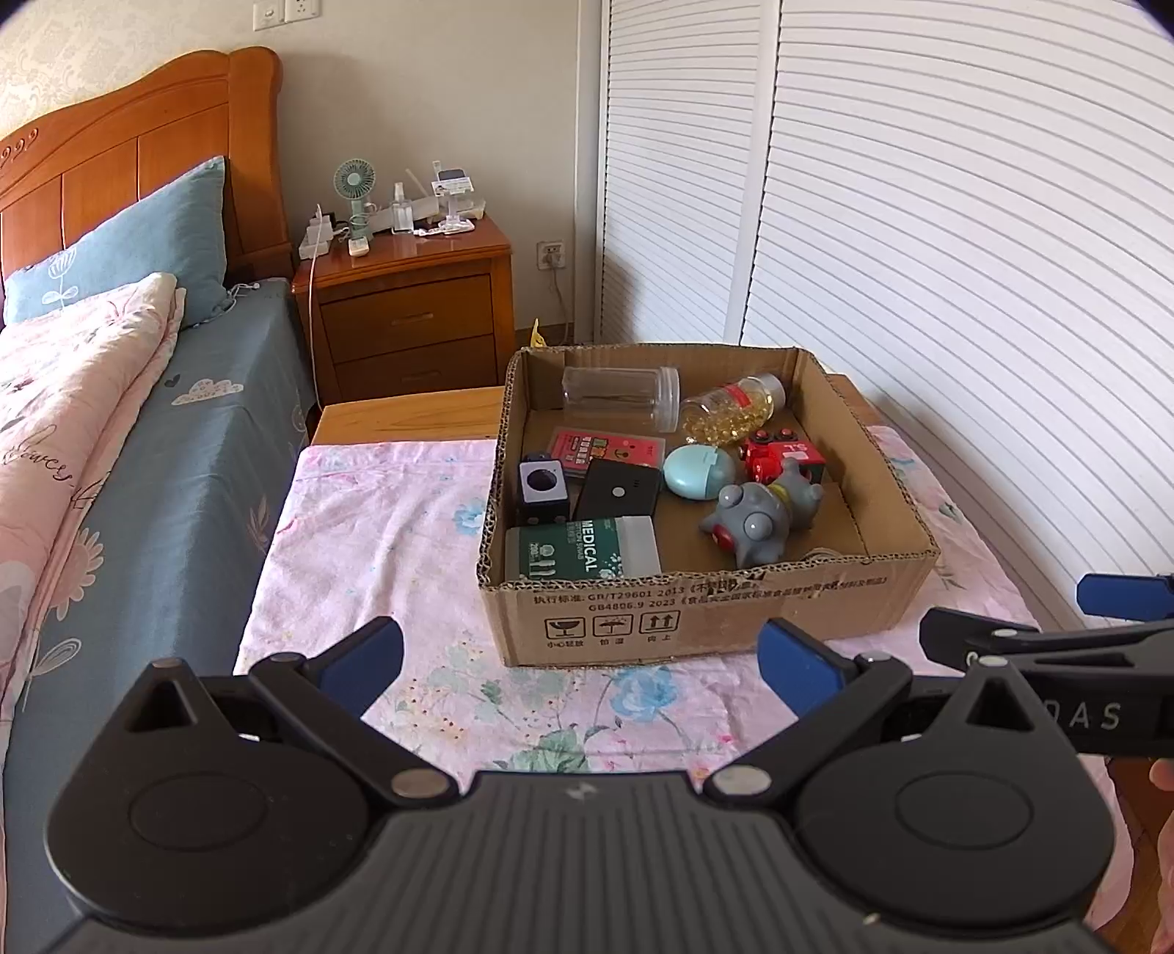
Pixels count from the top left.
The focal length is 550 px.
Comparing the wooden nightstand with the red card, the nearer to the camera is the red card.
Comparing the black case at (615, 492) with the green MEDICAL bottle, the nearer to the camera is the green MEDICAL bottle.
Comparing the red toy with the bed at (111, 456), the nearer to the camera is the red toy.
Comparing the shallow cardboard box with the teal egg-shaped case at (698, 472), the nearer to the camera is the shallow cardboard box.
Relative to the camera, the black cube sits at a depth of 33 centimetres.
